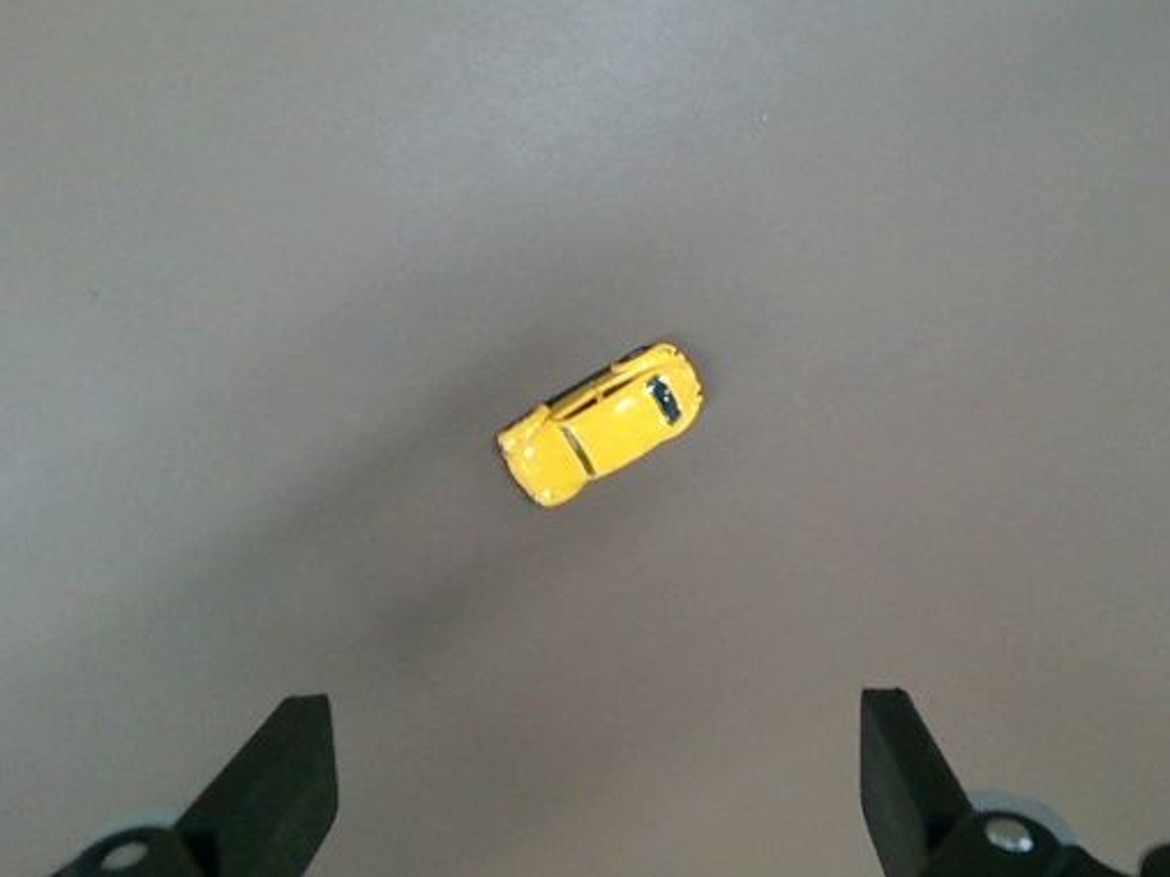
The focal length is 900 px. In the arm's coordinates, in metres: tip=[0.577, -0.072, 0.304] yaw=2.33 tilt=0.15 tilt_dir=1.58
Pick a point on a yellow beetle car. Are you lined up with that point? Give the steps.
Yellow beetle car: pixel (626, 409)
Where the gripper would land: (568, 366)
Offset right in the picture ~ 0.028 m
Offset up in the picture ~ -0.017 m
Picture right, in the arm's axes = (cos(yaw), sin(yaw)) = (cos(2.33), sin(2.33)) = (-0.688, 0.725)
Picture up, in the arm's axes = (-sin(yaw), cos(yaw)) = (-0.725, -0.688)
Move = offset right * picture right + offset up * picture up = 0.028 * (-0.688, 0.725) + (-0.017) * (-0.725, -0.688) = (-0.007, 0.032) m
Target = tip + move = (0.577, -0.072) + (-0.007, 0.032) = (0.570, -0.040) m
Distance to move = sqrt((-0.007)**2 + 0.032**2) = 0.033 m
Lined up (within 0.02 m)? 0.033 >= 0.02, so no
